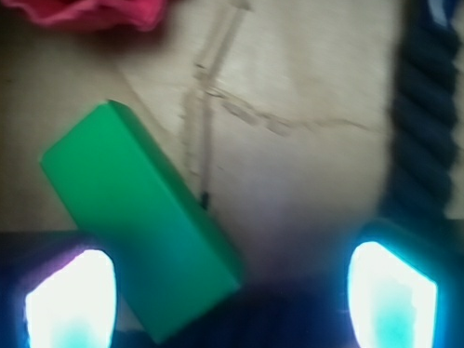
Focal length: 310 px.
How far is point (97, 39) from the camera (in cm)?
10.1
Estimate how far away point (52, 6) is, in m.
0.073
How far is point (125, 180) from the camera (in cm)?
8.1
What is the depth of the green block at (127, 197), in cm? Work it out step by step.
Real size ~ 6.0 cm
Edges: (79, 124), (204, 312)
Apparent size = sqrt((204 - 79)**2 + (312 - 124)**2) = 226 px
Distance from the camera = focal length * real size / apparent size = 310 * 6.0 / 226 = 8.2 cm
